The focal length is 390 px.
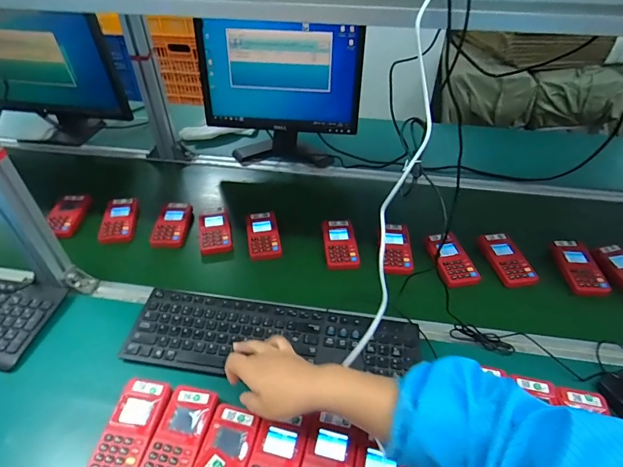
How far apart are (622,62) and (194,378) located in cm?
158.1

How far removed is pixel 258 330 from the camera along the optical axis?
1.958 feet

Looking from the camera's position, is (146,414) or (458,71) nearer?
(146,414)

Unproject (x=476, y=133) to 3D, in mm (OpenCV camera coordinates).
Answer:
(529, -322, 1243)

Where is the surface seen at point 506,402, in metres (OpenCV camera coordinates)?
(0.186, 0.161, 0.371)

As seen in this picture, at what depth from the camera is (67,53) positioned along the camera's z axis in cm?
90.9

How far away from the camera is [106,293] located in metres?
0.67

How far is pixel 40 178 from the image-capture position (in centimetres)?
96.5

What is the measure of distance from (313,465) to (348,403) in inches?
4.47

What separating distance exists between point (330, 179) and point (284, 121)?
0.607ft

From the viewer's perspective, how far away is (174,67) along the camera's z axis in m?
1.74

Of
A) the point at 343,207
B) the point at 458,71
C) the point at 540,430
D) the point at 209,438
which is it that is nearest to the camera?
the point at 540,430

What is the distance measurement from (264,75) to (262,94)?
1.74 inches

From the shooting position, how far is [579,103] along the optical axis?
135.8 cm

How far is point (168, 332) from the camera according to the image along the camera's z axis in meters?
0.59

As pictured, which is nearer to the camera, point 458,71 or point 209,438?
point 209,438

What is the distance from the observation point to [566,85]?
1.28 metres

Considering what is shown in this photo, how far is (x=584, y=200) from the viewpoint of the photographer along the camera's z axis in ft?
2.61

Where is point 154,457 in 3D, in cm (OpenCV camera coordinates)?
(-18.8, 26.9, 46.7)

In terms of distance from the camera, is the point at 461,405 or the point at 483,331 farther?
the point at 483,331

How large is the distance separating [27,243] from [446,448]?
626mm

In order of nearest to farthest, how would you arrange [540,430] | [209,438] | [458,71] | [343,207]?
1. [540,430]
2. [209,438]
3. [343,207]
4. [458,71]

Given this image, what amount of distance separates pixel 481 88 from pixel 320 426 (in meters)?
1.28
